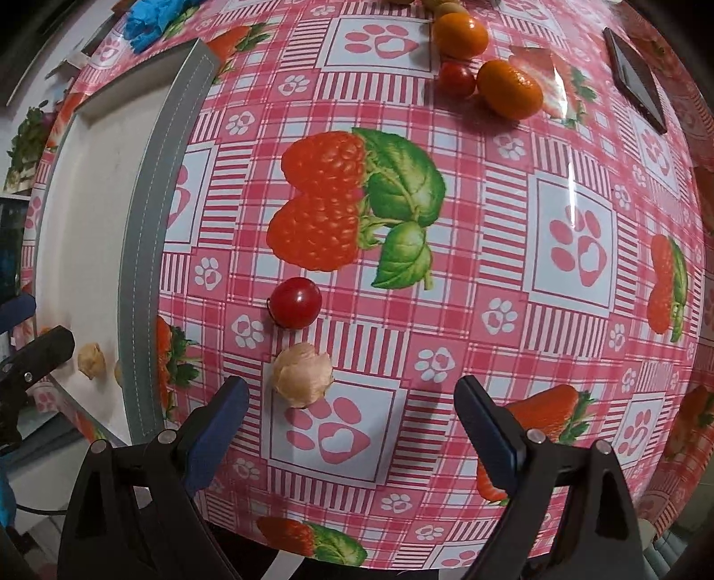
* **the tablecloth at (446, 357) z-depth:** 12.9 cm
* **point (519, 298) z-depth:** 12.2 cm
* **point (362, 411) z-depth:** 13.7 cm
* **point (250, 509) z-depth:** 15.3 cm
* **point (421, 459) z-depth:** 13.4 cm
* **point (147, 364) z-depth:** 14.2 cm
